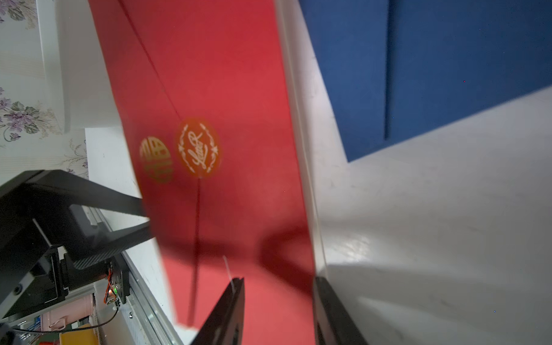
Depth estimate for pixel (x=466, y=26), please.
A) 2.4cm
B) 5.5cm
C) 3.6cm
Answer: B) 5.5cm
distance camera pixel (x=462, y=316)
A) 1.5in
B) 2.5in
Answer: B) 2.5in
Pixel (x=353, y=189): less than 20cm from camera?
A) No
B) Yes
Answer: B) Yes
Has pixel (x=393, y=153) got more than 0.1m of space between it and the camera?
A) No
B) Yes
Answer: A) No
